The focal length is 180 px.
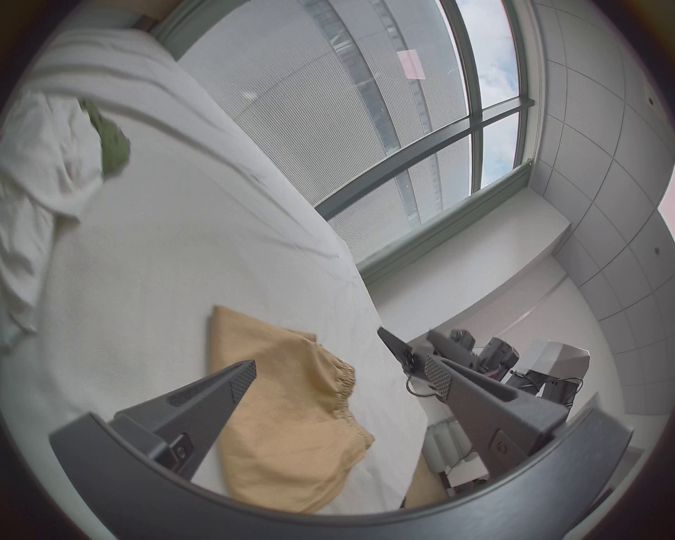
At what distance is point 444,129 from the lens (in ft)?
3.57

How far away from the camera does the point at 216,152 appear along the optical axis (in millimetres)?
375

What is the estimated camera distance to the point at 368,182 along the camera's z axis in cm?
124.2

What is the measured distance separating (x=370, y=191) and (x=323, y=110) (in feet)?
2.09

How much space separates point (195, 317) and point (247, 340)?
2.68 inches

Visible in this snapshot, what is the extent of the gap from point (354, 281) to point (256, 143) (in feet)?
3.33

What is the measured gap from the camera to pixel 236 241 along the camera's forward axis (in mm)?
312

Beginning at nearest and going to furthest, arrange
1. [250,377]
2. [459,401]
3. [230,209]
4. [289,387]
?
1. [459,401]
2. [250,377]
3. [289,387]
4. [230,209]

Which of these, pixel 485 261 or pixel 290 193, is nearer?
pixel 290 193

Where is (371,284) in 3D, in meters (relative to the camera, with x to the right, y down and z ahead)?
(0.391, 0.157, 2.036)

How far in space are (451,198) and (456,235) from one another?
18.79 inches

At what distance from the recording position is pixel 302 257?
554 millimetres

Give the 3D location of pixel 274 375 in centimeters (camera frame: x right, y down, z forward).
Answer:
(-7.8, 13.0, 19.8)

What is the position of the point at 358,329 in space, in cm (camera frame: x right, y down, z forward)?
(7.6, 21.6, 64.3)

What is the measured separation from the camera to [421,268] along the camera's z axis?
192.5 cm

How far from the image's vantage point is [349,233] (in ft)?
5.11

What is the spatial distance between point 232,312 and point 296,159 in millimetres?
1140

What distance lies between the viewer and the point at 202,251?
230 mm

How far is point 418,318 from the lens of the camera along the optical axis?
1.78 m

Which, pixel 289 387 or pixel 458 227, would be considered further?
pixel 458 227

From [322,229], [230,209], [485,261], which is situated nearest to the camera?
[230,209]

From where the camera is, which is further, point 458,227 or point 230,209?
point 458,227

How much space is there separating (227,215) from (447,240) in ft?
7.11
